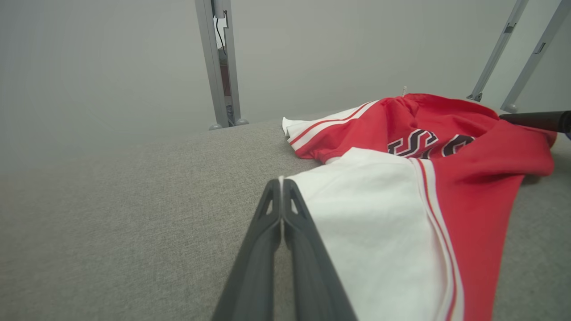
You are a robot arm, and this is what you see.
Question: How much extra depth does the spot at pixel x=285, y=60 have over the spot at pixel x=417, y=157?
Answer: 335 mm

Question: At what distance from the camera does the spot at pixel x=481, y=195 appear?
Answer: 187 mm

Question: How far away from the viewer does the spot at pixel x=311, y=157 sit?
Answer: 245 mm

